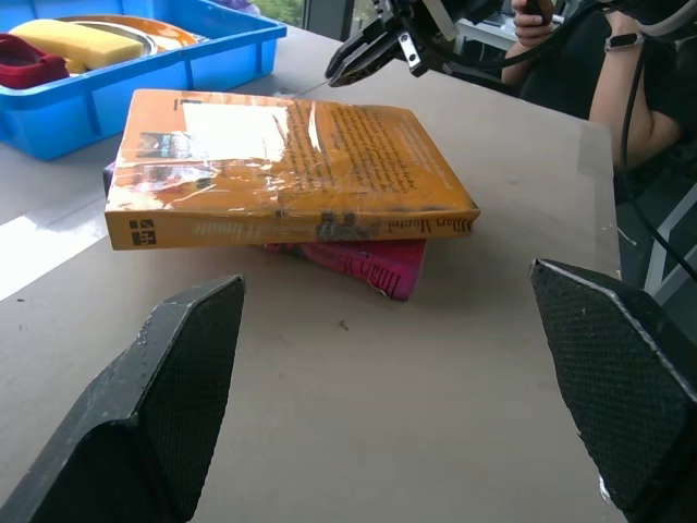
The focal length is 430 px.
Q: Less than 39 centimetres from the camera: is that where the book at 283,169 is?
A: yes
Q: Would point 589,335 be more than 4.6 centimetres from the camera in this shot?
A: yes
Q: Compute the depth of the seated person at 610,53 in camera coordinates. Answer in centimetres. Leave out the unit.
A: 79.2
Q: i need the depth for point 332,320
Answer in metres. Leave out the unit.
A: 0.220
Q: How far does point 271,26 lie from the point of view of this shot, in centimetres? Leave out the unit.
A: 48.5
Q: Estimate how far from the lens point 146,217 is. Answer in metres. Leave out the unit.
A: 0.201
